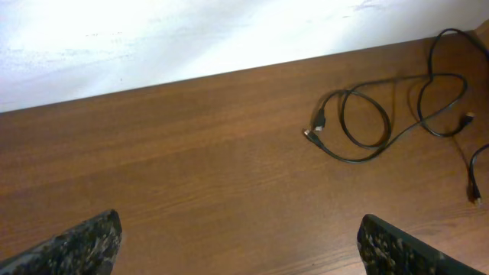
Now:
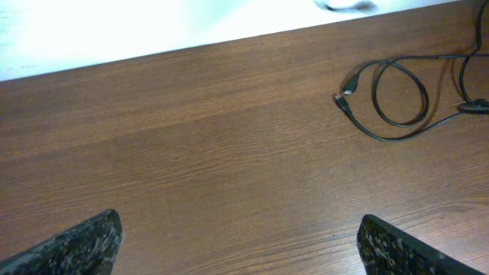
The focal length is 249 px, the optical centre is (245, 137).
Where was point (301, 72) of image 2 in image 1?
[276, 105]
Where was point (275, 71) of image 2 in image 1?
[252, 104]
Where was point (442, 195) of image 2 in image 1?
[412, 218]
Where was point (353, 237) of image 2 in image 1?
[332, 265]
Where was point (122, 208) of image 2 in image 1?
hidden
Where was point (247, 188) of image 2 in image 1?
[227, 220]
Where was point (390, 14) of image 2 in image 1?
[355, 51]
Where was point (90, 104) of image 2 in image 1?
[68, 139]
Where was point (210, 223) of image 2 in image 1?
[190, 258]
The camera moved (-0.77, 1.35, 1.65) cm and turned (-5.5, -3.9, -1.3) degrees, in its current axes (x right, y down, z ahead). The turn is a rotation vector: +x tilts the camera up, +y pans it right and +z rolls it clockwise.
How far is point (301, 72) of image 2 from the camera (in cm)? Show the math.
Same point in image 1: (276, 105)
Lens distortion: small
Without the rotation = (276, 105) rotated by (5.5, 3.9, 1.3) degrees = (295, 81)
Shift in y = 81 - 72 = 9 px, too small to triangulate
Estimated depth: about 48.5 cm
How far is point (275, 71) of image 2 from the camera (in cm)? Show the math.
Same point in image 1: (252, 104)
Lens distortion: small
Without the rotation = (252, 104) rotated by (5.5, 3.9, 1.3) degrees = (270, 79)
Shift in y = 79 - 71 = 8 px, too small to triangulate
Estimated depth: about 48.3 cm
